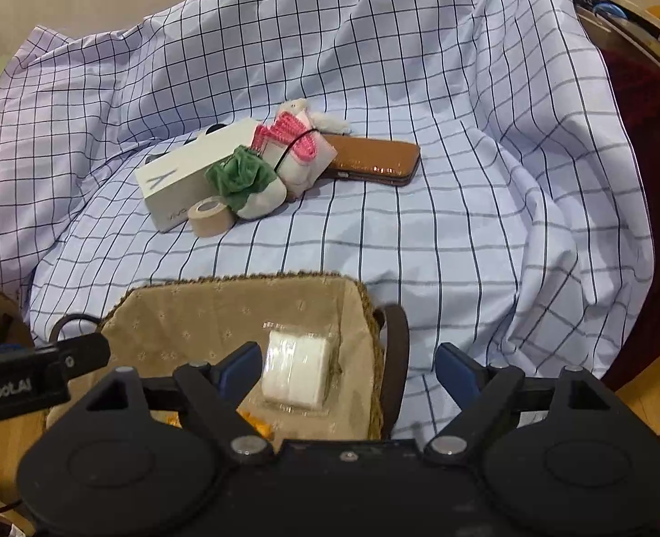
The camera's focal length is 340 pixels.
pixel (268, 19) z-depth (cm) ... 45.8
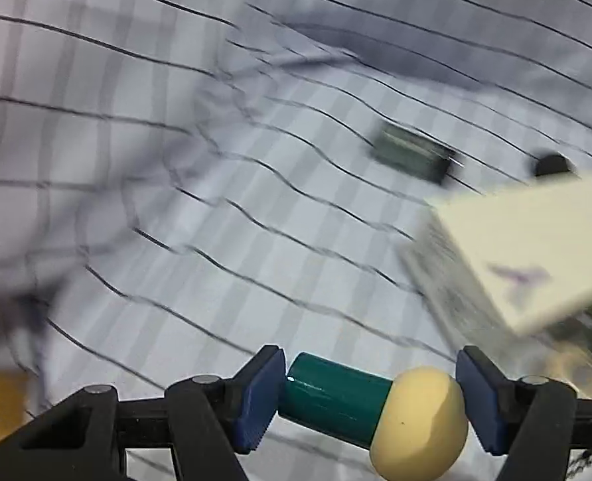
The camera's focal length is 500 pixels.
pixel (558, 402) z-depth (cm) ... 8.4
